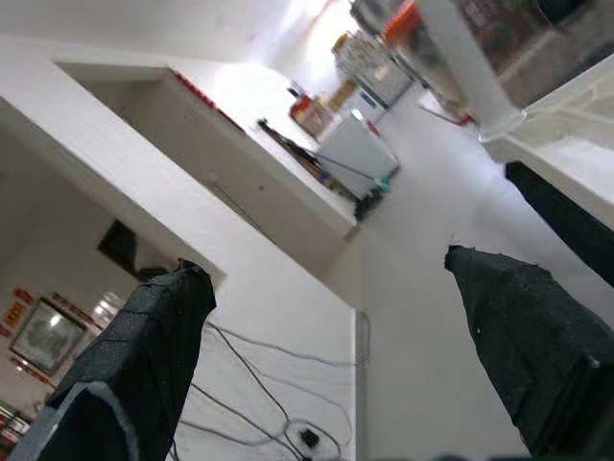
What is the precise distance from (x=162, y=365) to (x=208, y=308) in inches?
1.25

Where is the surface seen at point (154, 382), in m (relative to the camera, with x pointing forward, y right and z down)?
(0.072, -0.029, 0.028)

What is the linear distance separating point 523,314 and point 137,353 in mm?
71

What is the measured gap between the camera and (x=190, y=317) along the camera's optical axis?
0.090 meters

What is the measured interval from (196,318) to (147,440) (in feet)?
0.096

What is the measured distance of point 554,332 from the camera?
6.6 centimetres

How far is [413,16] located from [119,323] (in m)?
1.028

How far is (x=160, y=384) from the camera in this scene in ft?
0.242

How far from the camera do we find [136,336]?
70 mm

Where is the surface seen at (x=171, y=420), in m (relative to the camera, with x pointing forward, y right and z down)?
(0.079, -0.029, 0.038)

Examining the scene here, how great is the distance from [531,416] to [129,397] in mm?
72

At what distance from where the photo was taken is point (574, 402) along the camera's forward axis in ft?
0.204

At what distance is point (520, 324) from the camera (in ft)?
0.244

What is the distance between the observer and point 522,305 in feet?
0.243

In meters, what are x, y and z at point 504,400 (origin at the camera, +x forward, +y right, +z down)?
(0.081, 0.041, 0.035)

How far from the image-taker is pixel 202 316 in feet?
0.327

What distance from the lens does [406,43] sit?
94.8 centimetres

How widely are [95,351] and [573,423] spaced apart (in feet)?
0.269
